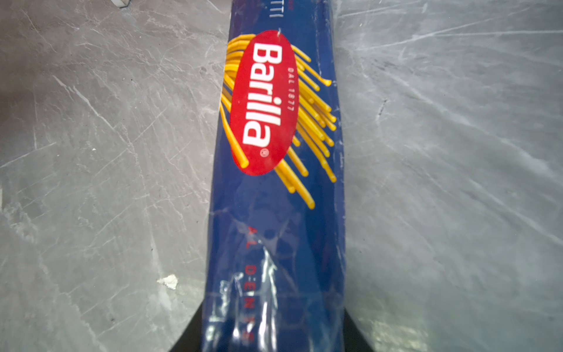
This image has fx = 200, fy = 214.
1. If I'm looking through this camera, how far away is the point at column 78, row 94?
approximately 19.5 centimeters
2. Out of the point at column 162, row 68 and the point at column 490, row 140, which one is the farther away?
the point at column 162, row 68
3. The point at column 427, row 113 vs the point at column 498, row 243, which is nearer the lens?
the point at column 498, row 243
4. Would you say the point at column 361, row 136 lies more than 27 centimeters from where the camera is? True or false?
false
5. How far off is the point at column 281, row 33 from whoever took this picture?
approximately 11.7 centimeters
